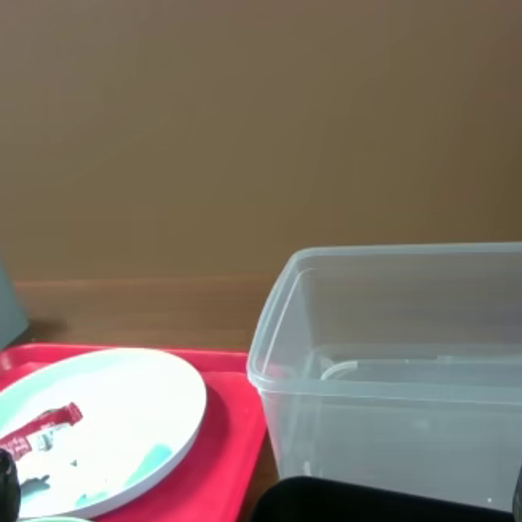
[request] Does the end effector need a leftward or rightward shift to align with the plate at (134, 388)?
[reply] left
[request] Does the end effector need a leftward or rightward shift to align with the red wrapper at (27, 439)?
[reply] left
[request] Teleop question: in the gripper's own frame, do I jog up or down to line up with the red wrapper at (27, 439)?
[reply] down
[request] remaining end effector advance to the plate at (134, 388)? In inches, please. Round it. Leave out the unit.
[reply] 11
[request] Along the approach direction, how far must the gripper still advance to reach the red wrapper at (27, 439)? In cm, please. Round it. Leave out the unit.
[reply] 21
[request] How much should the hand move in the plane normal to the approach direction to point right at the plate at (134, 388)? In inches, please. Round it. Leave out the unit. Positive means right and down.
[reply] [-4, 7]
